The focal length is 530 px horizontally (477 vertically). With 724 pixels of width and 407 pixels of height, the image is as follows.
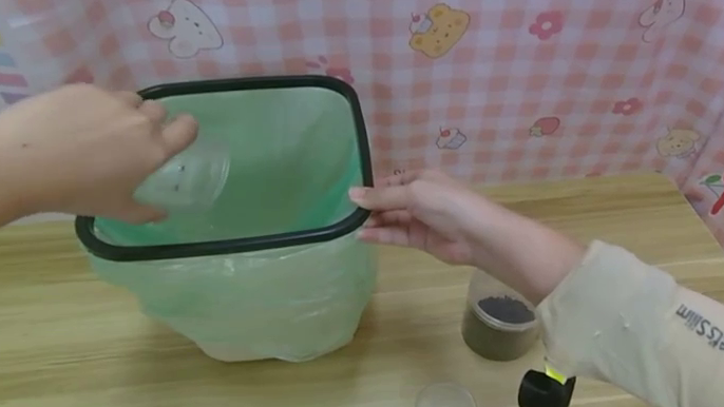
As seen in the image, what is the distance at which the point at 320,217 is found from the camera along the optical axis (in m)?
0.547

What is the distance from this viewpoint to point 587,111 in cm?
65.5

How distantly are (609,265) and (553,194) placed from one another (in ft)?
1.649

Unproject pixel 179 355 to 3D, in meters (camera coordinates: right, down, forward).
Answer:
(-0.201, 0.188, 0.612)

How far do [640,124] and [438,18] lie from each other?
0.343 meters

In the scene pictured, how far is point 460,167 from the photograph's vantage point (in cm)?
74.2

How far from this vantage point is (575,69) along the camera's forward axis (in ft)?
1.958

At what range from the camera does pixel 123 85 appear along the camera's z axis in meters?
0.570

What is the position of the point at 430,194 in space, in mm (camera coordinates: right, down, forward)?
(47, -7, 358)

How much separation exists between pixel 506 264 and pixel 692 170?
0.530 meters

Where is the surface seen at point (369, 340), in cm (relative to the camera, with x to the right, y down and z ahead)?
(1.0, 17.5, 61.2)

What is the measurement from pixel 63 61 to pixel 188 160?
0.142 meters

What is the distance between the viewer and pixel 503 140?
0.700 m

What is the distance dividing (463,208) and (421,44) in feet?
0.956

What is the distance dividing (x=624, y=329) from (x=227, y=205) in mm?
407

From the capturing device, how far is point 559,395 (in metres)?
0.306

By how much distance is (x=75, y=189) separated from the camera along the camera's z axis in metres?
0.284

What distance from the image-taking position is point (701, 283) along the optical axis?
64.4 centimetres
